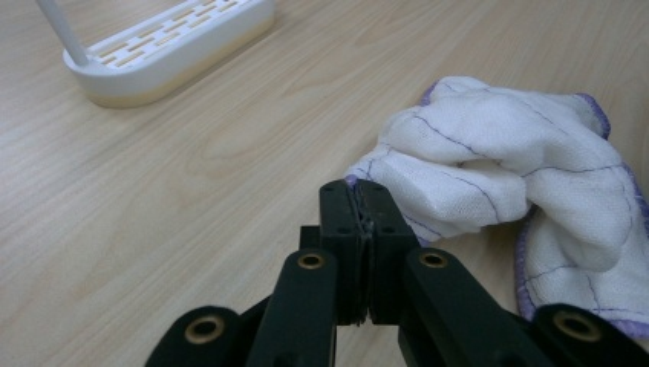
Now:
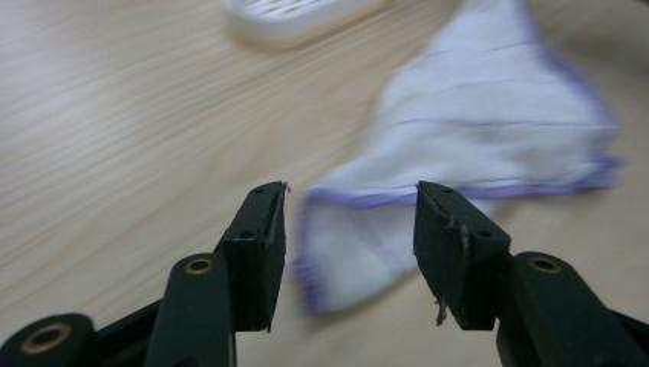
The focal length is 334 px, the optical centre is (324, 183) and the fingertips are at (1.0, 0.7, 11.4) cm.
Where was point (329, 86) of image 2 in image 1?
[205, 136]
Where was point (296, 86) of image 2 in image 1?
[164, 145]
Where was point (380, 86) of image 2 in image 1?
[269, 123]
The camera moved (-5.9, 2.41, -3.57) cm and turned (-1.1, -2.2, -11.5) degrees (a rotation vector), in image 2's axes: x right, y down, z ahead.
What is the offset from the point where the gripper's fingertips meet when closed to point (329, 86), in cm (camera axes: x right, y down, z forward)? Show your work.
In image 1: (205, 136)
Lens distortion: small
Without the rotation = (205, 136) rotated by (1.1, 2.2, 11.5) degrees = (231, 109)
Shift in x = 231 - 329 = -98 px
Pixels from centre = 231 - 324 = -93 px
Depth = (focal length * move right - pixels from centre * move ahead) / shift = (334 * (-5.9) - (-93) * (-3.57)) / (-98) = (-1970.6 - 332.01) / (-98) = -2302.61 / (-98) = 23.5 cm
Right of the camera = (x - centre x) * depth / focal length = (329 - 324) * 23.5 / 334 = 0.4 cm
Down from the camera = (y - centre y) * depth / focal length = (86 - 183) * 23.5 / 334 = -6.8 cm
From the fingertips = (right, down, depth) - fingertips = (0.4, -6.8, 23.5) - (1.0, 0.7, 11.4) = (-0.6, -7.5, 12.1) cm
Between the fingers? no
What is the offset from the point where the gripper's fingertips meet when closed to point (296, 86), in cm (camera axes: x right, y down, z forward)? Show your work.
In image 1: (164, 145)
Lens distortion: small
Without the rotation = (164, 145) rotated by (1.1, 2.2, 11.5) degrees = (190, 110)
Shift in x = 190 - 296 = -106 px
Pixels from centre = 190 - 324 = -134 px
Depth = (focal length * move right - pixels from centre * move ahead) / shift = (334 * (-5.9) - (-134) * (-3.57)) / (-106) = (-1970.6 - 478.38) / (-106) = -2448.98 / (-106) = 23.1 cm
Right of the camera = (x - centre x) * depth / focal length = (296 - 324) * 23.1 / 334 = -1.9 cm
Down from the camera = (y - centre y) * depth / focal length = (86 - 183) * 23.1 / 334 = -6.7 cm
From the fingertips = (right, down, depth) - fingertips = (-1.9, -6.7, 23.1) - (1.0, 0.7, 11.4) = (-2.9, -7.4, 11.7) cm
Between the fingers? no
